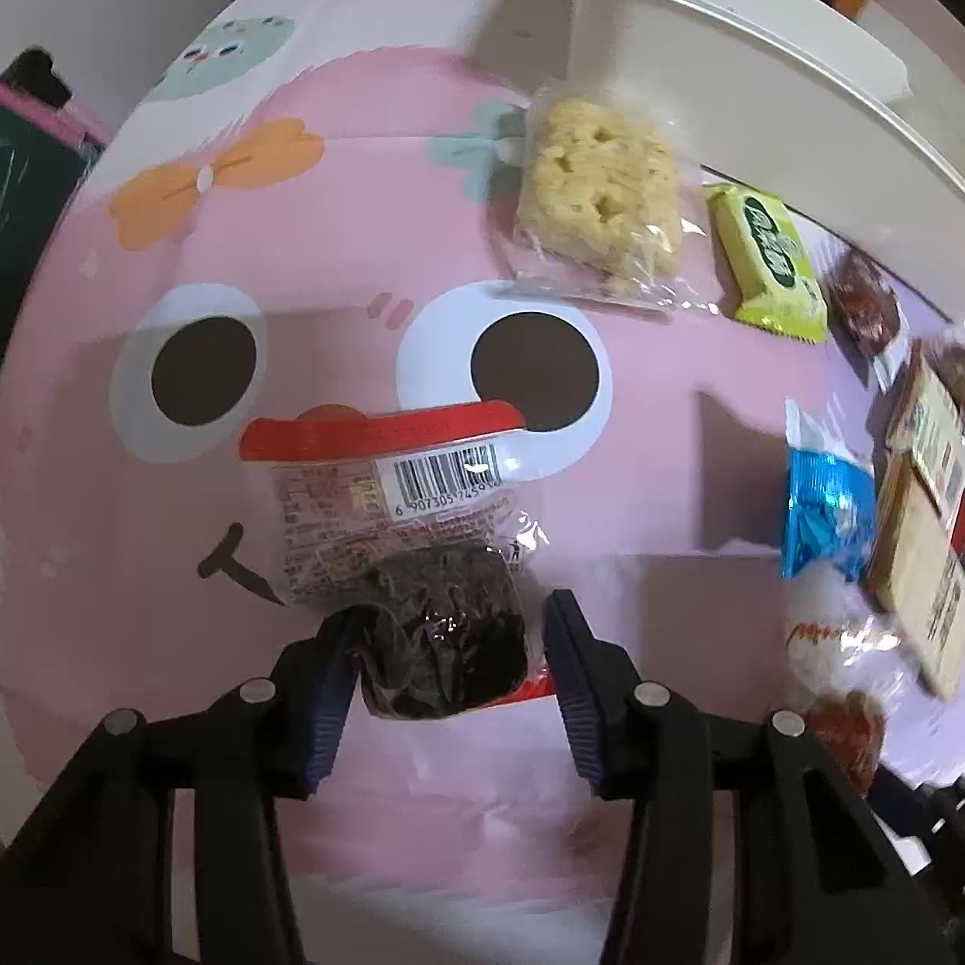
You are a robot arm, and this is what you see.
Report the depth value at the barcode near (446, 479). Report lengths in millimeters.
127 mm

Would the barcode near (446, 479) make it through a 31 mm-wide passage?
yes

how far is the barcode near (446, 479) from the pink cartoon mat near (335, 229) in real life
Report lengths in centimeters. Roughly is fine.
10 cm

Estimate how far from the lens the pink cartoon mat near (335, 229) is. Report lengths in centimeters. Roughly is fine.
15 cm

